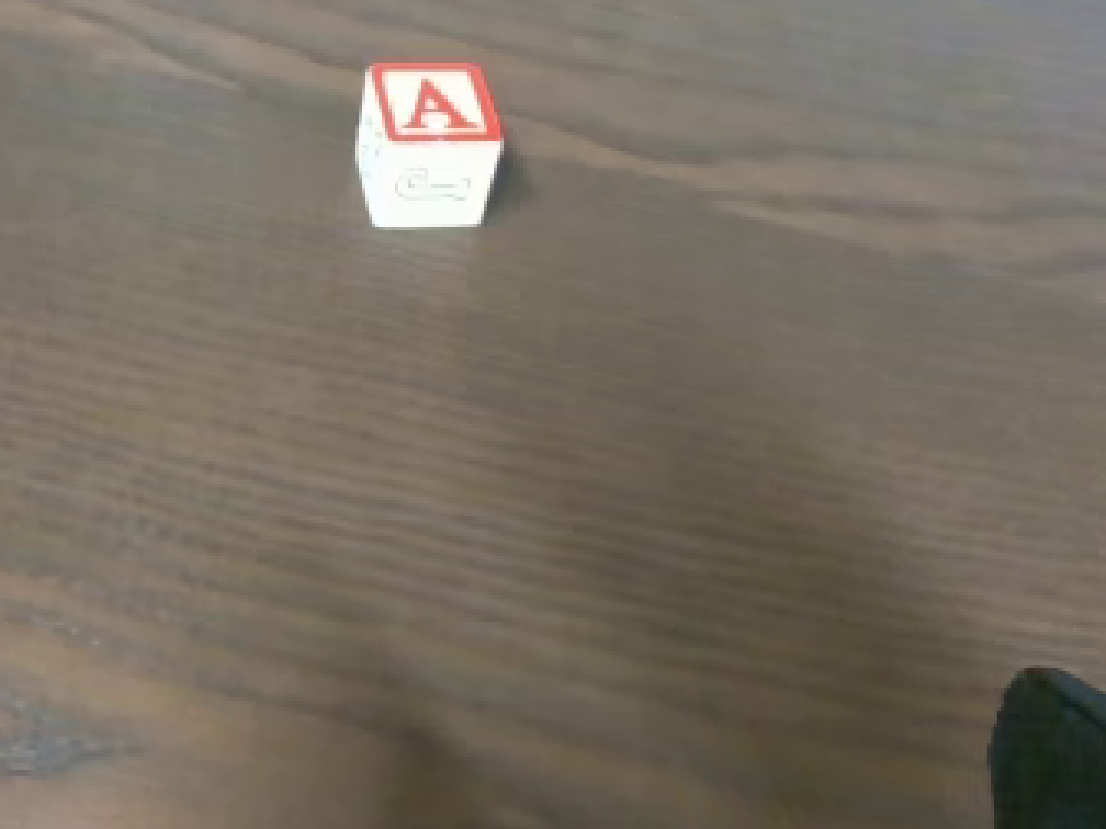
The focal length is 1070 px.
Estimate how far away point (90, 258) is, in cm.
25.5
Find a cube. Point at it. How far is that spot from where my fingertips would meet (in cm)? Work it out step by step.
Where the fingertips would meet: pixel (455, 759), depth ~ 9.5 cm
Cube: pixel (426, 123), depth ~ 25.7 cm
Ahead = object depth - fingertip depth = 25.7 - 9.5 = 16.2 cm
Right of the fingertips ~ -0.7 cm
Down from the fingertips ~ -9.4 cm
Distance = sqrt(ahead**2 + right**2 + down**2) = sqrt(16.2**2 + (-0.7)**2 + (-9.4)**2) = 18.7 cm
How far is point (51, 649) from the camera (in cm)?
20.0
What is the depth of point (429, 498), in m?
0.23
